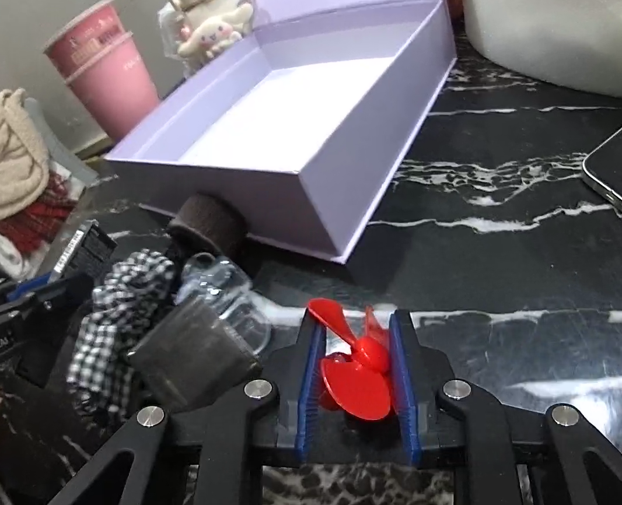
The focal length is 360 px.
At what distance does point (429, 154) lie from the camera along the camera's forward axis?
0.202m

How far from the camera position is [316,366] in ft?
0.317

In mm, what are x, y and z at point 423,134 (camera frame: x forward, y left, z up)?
(215, -72, 76)

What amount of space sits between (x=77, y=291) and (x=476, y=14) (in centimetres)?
36.3

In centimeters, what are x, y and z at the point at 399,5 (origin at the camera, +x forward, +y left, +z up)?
(24.5, -7.0, 20.9)

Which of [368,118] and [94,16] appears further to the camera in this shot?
[94,16]

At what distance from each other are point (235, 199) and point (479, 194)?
127mm

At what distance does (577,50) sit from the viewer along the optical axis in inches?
6.42

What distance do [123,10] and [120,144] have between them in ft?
1.975

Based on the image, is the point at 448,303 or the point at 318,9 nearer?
the point at 448,303

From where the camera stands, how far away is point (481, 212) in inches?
6.39

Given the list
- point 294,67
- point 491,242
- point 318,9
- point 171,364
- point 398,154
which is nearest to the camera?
point 171,364

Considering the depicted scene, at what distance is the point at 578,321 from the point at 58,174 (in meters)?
1.092

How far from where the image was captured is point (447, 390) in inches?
3.01

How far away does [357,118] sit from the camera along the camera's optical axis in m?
0.160

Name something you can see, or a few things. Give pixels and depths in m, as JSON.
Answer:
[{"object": "red plastic hair clip", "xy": [356, 367], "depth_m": 0.103}]

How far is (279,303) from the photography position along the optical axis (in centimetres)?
17.8

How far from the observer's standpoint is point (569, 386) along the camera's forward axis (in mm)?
100
